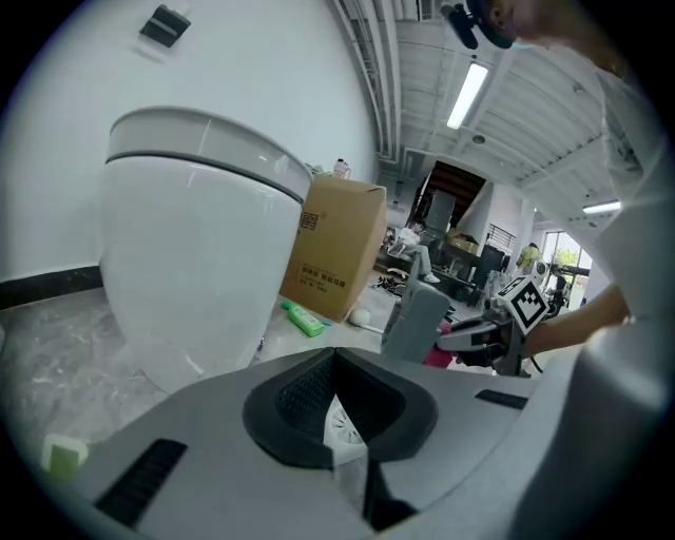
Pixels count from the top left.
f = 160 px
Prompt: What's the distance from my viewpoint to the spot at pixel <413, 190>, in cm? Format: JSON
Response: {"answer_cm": 418.1}

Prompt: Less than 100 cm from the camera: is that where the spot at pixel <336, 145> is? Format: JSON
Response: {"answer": false}

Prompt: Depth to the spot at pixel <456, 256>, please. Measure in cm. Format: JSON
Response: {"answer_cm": 238.2}

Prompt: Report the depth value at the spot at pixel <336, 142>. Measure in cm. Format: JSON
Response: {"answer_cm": 152.5}

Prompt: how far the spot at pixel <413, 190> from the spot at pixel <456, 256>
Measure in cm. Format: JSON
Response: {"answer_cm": 284.0}

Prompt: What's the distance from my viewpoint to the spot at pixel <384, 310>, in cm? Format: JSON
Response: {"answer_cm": 110.3}

